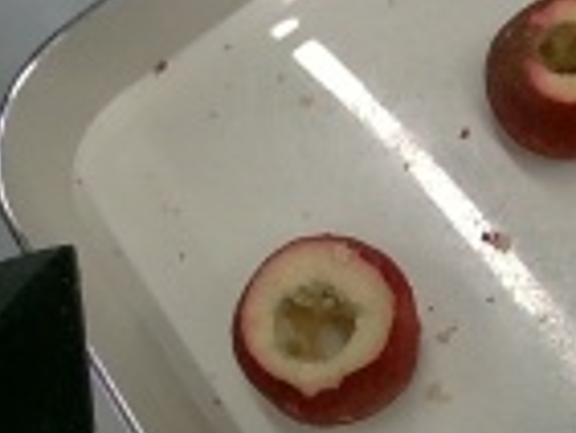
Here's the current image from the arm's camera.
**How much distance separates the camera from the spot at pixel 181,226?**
6.9 in

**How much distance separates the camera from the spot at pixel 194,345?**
6.5 in

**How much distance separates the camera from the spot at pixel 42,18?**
8.1 in

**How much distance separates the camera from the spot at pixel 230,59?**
7.4 in

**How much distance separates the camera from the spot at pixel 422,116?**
6.8 in

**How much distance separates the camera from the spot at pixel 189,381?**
6.5 in

